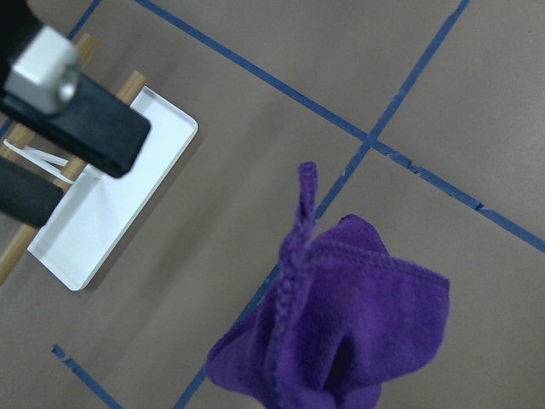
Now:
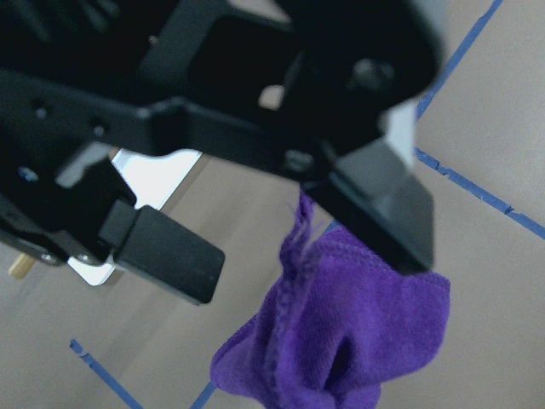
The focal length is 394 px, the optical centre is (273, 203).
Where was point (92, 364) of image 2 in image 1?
[74, 368]
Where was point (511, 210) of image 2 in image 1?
[481, 206]
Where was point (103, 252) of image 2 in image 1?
moved
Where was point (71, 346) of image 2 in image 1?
[53, 351]
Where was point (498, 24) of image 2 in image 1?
[467, 23]
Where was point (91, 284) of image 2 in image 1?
[72, 289]
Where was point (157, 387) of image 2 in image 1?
[139, 389]
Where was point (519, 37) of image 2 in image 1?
[488, 36]
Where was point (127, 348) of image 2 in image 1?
[109, 352]
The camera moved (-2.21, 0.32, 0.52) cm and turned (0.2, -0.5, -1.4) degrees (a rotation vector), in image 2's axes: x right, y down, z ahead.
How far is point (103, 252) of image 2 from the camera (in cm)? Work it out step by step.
In image 1: it moved, so can't triangulate
Depth ≈ 15.0 cm
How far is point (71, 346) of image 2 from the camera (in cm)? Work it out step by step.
In image 1: (53, 351)
Lens distortion: small
Without the rotation = (53, 351) rotated by (-0.2, 0.5, 1.4) degrees = (54, 346)
Parallax in x = 54 - 71 = -17 px
Pixels from centre = 54 - 273 = -219 px
Depth = (focal length * move right - pixels from centre * move ahead) / parallax = (394 * (-2.21) - (-219) * 0.52) / (-17) = (-870.74 - (-113.88)) / (-17) = -756.86 / (-17) = 44.5 cm
